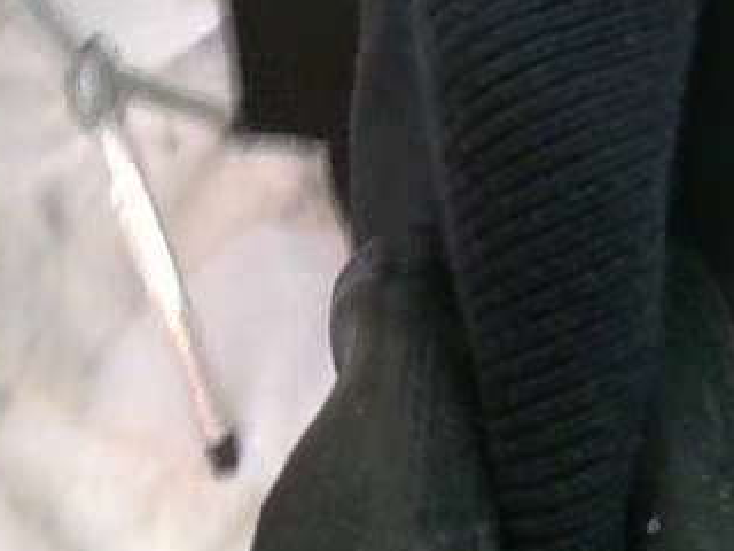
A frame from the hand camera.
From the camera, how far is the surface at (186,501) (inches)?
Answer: 34.3
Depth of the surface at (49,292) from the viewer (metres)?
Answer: 1.048
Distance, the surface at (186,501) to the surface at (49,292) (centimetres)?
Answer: 31.6
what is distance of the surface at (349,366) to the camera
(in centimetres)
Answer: 6.9
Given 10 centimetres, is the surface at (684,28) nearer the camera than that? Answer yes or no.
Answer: Yes
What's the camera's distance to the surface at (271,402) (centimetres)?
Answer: 90.7
